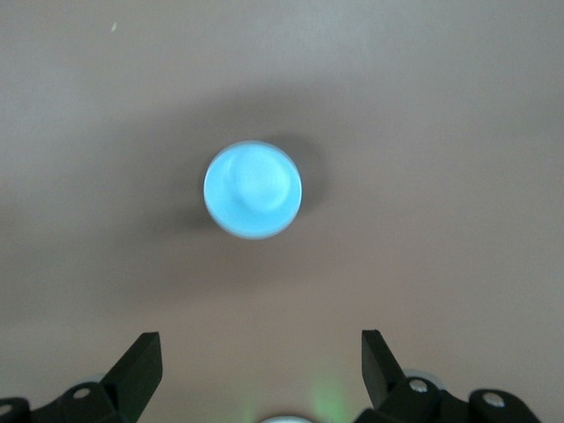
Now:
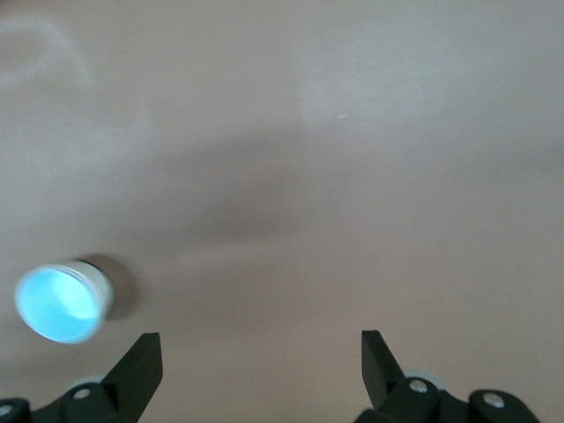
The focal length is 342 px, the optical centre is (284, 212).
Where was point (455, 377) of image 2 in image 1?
[304, 307]
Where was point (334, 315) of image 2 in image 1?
[168, 254]
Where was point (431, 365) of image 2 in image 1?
[278, 296]
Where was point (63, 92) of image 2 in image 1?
out of view
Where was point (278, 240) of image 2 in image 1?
[88, 176]
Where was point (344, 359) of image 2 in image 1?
[189, 297]
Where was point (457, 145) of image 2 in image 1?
[257, 52]
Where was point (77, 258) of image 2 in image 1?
out of view
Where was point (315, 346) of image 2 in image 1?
[157, 287]
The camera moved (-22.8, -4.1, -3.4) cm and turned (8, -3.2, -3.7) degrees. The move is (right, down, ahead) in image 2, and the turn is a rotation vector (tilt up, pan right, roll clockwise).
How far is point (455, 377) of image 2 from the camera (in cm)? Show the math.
In image 1: (304, 307)
Lens distortion: small
With the camera's turn undone = (304, 307) rotated by (-8, 3.2, 3.7) degrees = (317, 363)
Disparity in x = 317 - 455 = -138 px
Pixels from centre = 317 - 284 = 33 px
Depth = (focal length * move right - pixels from centre * move ahead) / disparity = (342 * (-22.8) - 33 * (-3.4)) / (-138) = (-7797.6 - (-112.2)) / (-138) = -7685.4 / (-138) = 55.7 cm
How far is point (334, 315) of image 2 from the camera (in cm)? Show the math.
In image 1: (168, 254)
Lens distortion: small
With the camera's turn undone = (168, 254) rotated by (-8, 3.2, 3.7) degrees = (182, 295)
Disparity in x = 182 - 334 = -152 px
Pixels from centre = 182 - 284 = -102 px
Depth = (focal length * move right - pixels from centre * move ahead) / disparity = (342 * (-22.8) - (-102) * (-3.4)) / (-152) = (-7797.6 - 346.8) / (-152) = -8144.4 / (-152) = 53.6 cm
